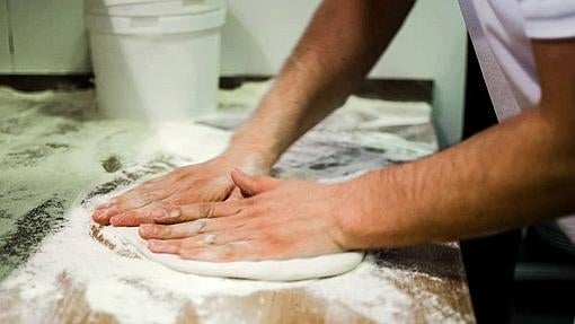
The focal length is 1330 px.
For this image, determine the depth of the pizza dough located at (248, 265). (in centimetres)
Approximately 117.9 cm.
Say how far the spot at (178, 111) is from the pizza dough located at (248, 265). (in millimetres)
The distance is about 548 mm.
